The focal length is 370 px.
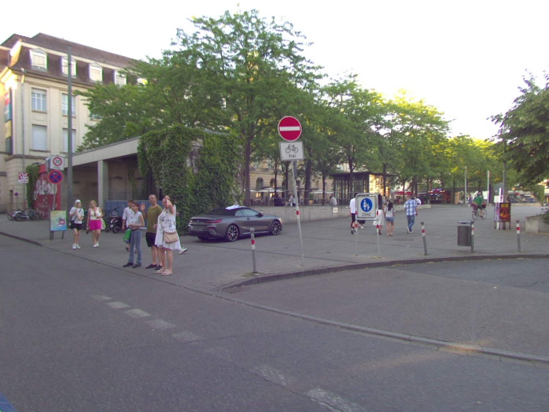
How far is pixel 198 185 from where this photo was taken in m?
17.9

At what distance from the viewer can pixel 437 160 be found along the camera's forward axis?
4265cm

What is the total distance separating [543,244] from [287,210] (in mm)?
13162

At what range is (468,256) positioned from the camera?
403 inches

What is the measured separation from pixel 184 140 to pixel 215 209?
3960mm

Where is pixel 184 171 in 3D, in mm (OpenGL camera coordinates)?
(-4263, 1610, -17393)

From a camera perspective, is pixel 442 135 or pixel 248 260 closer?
pixel 248 260

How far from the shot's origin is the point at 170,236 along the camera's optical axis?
27.4ft

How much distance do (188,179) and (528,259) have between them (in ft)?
44.9

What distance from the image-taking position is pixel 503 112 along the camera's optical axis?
17033 mm

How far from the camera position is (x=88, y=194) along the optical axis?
3171cm

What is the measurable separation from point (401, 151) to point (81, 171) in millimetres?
30270

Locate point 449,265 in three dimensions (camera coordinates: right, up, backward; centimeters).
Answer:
(446, -147, -936)

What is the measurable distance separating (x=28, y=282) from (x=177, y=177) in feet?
32.8

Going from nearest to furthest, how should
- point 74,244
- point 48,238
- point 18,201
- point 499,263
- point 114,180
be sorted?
point 499,263, point 74,244, point 48,238, point 114,180, point 18,201

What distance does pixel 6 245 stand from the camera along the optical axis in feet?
50.4

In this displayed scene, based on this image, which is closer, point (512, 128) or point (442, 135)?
point (512, 128)

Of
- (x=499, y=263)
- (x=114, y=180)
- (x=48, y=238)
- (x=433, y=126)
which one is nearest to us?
(x=499, y=263)

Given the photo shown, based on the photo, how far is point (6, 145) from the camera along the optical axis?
48986mm

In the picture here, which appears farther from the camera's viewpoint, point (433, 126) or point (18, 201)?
point (18, 201)

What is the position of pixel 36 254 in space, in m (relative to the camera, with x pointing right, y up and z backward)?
(-8.00, -1.58, -12.41)

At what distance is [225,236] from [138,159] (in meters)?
11.5

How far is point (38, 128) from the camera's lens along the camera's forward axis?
4702cm
